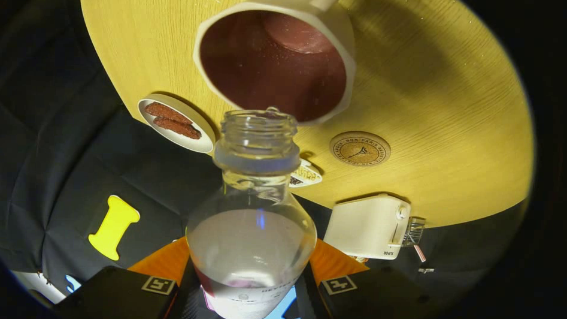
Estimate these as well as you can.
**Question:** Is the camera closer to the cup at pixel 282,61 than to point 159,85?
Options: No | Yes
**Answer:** Yes

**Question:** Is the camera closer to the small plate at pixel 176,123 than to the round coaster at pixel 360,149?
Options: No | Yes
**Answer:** No

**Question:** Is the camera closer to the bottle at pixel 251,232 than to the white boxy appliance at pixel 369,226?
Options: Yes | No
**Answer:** Yes

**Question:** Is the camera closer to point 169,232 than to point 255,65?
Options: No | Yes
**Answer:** No

